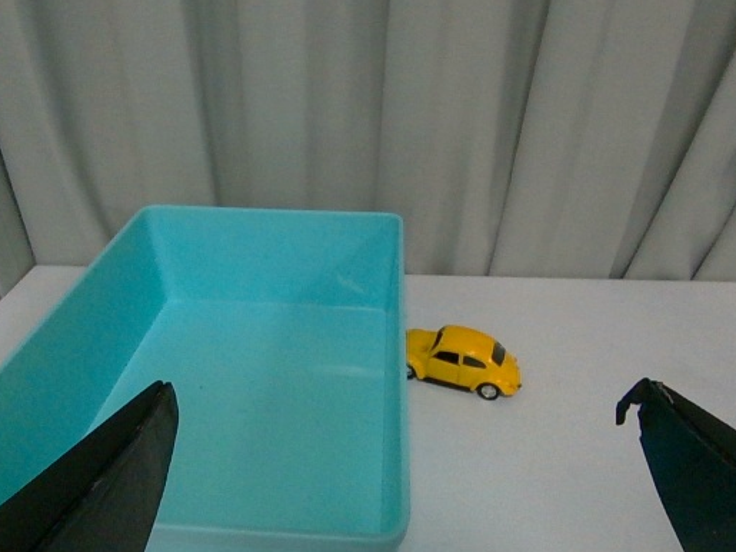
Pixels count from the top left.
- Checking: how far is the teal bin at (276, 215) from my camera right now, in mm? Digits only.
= 510
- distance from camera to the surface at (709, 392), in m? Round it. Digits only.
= 0.49
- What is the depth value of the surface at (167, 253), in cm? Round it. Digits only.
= 54
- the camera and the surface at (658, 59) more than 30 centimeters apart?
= Yes.
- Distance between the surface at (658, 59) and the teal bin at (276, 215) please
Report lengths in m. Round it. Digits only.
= 0.35
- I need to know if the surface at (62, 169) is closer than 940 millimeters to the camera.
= Yes.
